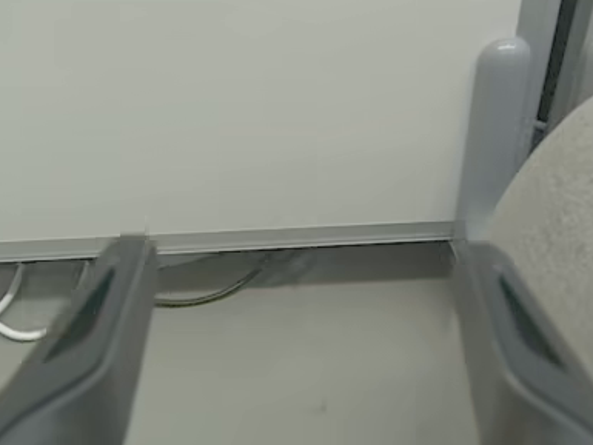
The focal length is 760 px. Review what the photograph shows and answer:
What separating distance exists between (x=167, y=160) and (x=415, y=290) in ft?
0.842

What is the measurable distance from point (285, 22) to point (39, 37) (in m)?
0.166

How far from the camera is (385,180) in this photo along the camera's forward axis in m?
0.600

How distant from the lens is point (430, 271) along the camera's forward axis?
2.307 feet

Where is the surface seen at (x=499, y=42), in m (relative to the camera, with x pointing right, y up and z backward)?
(0.145, 0.129, -0.534)

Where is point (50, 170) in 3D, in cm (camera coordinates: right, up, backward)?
(-18.5, 3.9, -56.9)

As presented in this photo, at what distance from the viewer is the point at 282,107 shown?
0.553m

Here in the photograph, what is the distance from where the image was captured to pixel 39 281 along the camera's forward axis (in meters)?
0.686

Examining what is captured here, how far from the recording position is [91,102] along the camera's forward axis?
53.9 centimetres

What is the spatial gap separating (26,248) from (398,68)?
32.8 cm

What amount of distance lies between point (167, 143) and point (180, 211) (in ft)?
0.206

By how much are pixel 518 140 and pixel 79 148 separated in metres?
0.335

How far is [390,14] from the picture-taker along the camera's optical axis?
0.517 metres

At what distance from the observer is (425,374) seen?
1.969 ft

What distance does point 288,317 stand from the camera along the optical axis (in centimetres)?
65.3

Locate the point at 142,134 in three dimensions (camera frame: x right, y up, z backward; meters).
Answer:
(-0.114, 0.064, -0.557)

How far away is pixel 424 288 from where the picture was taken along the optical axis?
682 mm
